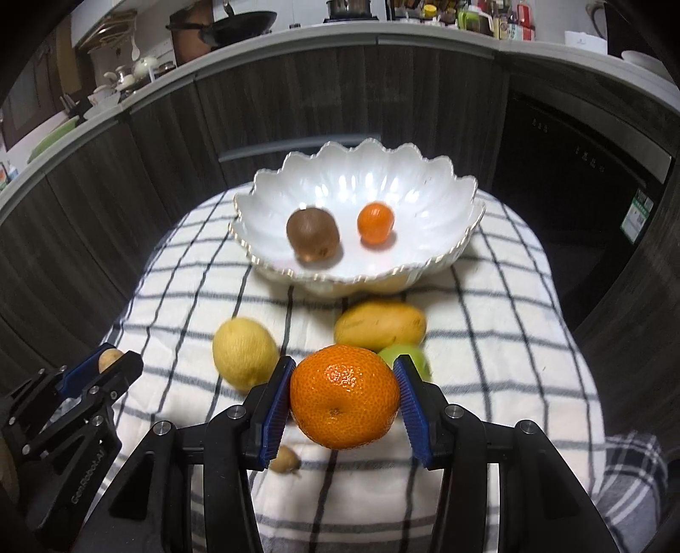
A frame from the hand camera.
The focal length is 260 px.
Need the closer of the brown kiwi at pixel column 313, row 234 and the checked cloth at pixel column 179, row 272 to the camera. Tell me briefly.
Closer: the brown kiwi
Of the point at column 445, row 434 and the big mandarin at pixel column 345, row 397, which one is farther from the camera? Answer in a sentence.
The big mandarin at pixel column 345, row 397 sits farther back.
Relative to the point at column 483, row 115, how far back does the point at column 189, row 163 sit? Tell me briefly.
About 19.5 cm further away.
What's the 3D distance the big mandarin at pixel column 345, row 397 to the checked cloth at pixel column 179, row 272? Tell me briefly.
32.4 cm or so.
Please give distance of the point at column 445, row 434 from the brown kiwi at pixel column 313, row 234. Answer in a sentence.
It comes to 22.3 cm.
